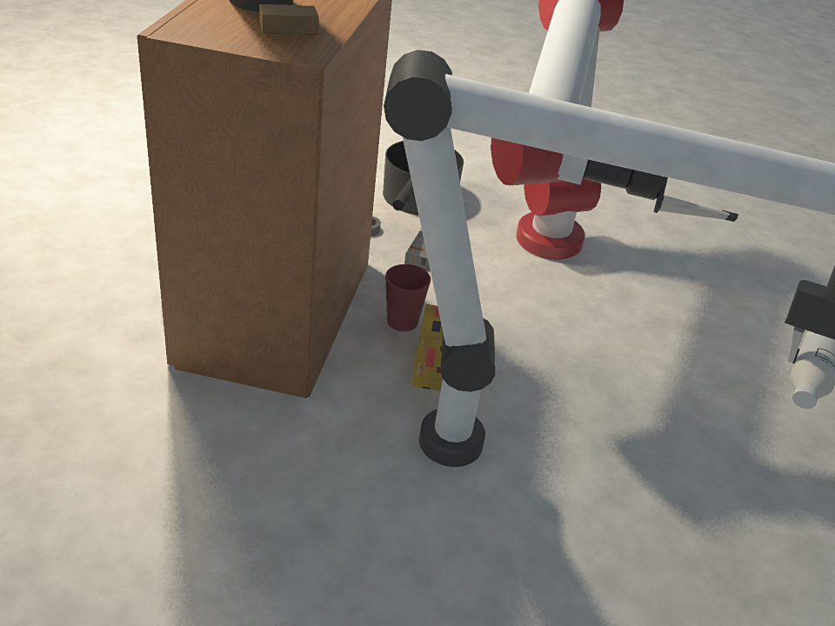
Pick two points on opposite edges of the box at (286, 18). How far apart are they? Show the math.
Actual size: about 7.4 cm
Edges: (259, 18), (317, 20)
Size in the image = sqrt((317 - 259)^2 + (20 - 18)^2) = 58 px
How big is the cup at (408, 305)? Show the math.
Actual size: about 11.6 cm
Edges: (408, 264), (408, 330)
Size in the image = 330 - 264 = 66 px
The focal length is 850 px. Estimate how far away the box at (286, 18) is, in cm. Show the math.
Depth = focal length * actual size / size in the image = 850 * 7.4 / 58 = 108.4 cm
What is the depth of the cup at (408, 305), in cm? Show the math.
Depth = focal length * actual size / size in the image = 850 * 11.6 / 66 = 149.4 cm
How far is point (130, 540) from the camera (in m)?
1.100
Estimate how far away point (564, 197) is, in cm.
166.2
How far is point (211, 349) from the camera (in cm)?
132.0
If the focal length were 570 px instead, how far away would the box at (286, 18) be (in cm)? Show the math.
Depth = focal length * actual size / size in the image = 570 * 7.4 / 58 = 72.7 cm
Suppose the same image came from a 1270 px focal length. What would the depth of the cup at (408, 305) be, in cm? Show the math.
Depth = focal length * actual size / size in the image = 1270 * 11.6 / 66 = 223.2 cm
